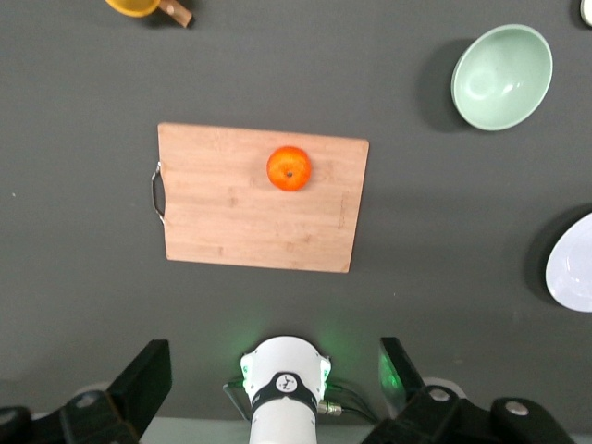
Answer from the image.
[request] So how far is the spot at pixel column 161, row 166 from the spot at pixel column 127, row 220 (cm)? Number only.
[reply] 12.6
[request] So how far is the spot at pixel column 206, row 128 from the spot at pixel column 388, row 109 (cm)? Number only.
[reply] 28.4
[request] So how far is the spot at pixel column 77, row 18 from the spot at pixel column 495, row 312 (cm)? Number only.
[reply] 87.0
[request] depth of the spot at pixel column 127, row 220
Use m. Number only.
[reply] 0.625
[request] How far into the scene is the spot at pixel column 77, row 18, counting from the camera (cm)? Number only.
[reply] 50.5
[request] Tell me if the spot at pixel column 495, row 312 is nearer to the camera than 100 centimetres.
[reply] yep
